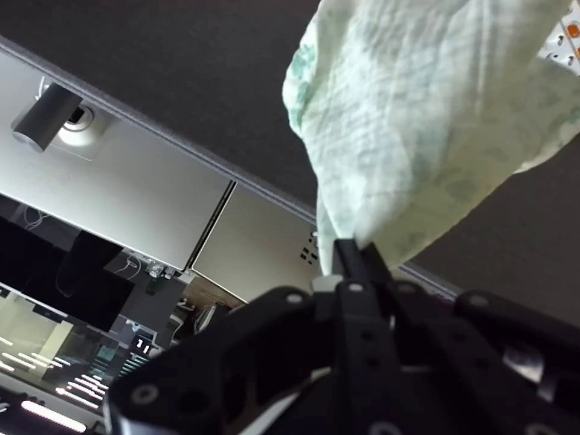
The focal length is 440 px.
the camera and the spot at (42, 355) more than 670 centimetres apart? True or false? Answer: False.
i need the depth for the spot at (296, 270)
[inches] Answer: It's roughly 33.8 inches from the lens.
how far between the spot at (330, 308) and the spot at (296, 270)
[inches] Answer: 28.9 inches
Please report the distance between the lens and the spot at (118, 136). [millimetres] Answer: Somewhere near 866 millimetres.
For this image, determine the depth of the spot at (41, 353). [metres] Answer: The depth is 4.657 metres.
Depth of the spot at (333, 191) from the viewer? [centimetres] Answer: Maybe 17.3 centimetres.
